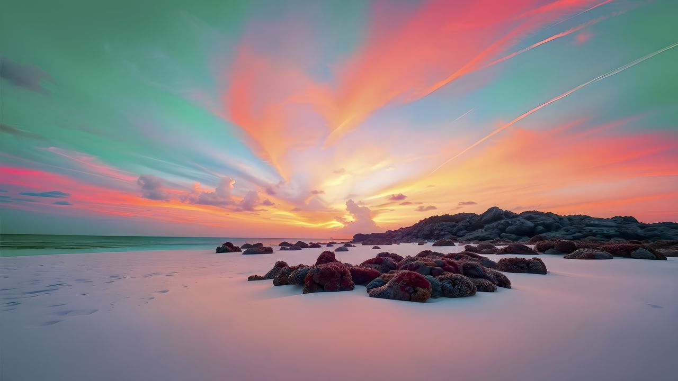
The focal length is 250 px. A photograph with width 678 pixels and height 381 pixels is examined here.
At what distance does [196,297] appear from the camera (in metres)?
5.61

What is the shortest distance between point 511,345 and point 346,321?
2196mm

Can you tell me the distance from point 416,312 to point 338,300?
5.53 feet

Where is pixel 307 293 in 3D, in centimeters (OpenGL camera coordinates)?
(-77, -252, -602)

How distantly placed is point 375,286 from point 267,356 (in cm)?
364

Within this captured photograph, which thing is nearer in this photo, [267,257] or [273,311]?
[273,311]

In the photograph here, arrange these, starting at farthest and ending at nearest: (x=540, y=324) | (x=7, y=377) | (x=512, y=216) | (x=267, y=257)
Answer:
(x=512, y=216), (x=267, y=257), (x=540, y=324), (x=7, y=377)

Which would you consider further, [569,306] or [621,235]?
[621,235]

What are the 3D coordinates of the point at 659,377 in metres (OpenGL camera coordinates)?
(3.01, -1.76, -2.31)

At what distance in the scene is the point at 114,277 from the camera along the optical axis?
7996 millimetres

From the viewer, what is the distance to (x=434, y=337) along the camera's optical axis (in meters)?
3.30

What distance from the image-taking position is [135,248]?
25141 mm

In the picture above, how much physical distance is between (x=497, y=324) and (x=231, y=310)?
177 inches

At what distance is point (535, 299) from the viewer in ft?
17.3

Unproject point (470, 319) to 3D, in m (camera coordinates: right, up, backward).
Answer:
(2.14, -2.10, -4.00)

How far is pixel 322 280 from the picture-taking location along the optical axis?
6.26 meters

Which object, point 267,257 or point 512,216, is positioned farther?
point 512,216

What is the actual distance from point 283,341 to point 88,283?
751 centimetres

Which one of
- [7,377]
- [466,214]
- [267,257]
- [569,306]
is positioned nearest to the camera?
[7,377]

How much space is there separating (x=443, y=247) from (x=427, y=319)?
74.2 ft

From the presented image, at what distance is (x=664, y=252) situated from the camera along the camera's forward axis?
46.6 feet

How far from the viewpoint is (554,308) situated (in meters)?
4.57

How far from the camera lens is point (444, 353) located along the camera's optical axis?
112 inches
